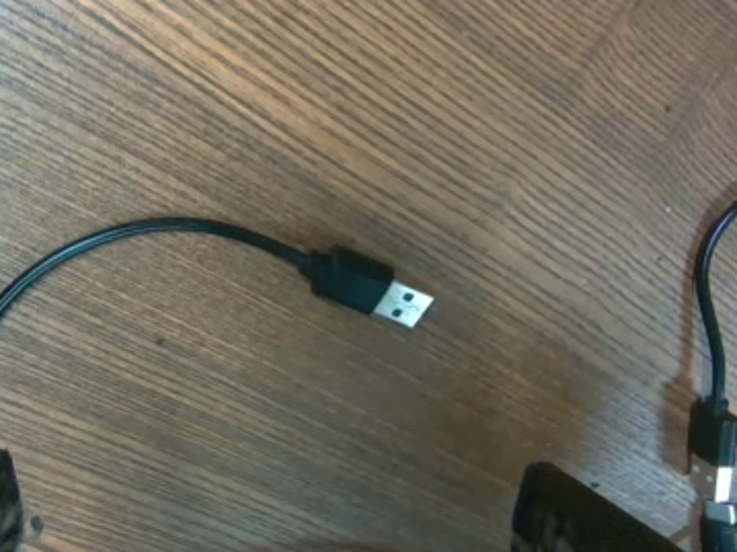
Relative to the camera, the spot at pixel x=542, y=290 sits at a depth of 0.204 meters.
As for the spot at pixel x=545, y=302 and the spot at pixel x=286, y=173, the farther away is the spot at pixel x=545, y=302.
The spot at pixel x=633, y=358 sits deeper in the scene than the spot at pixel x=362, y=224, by 0.041 meters.
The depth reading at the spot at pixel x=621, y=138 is 0.201 meters.
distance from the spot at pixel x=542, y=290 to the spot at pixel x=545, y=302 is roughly 0.004 meters
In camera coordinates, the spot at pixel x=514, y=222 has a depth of 0.195 meters.
